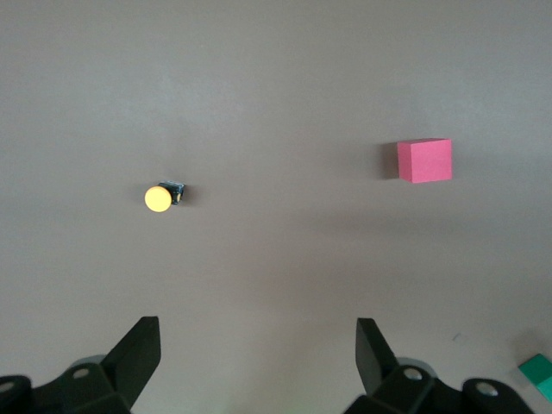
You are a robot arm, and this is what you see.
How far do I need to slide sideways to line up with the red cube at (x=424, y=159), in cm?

It comes to 22.4 cm to the right.

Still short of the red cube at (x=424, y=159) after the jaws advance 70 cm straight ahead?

No

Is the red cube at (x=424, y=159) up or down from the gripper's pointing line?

It's up in the gripper's frame.

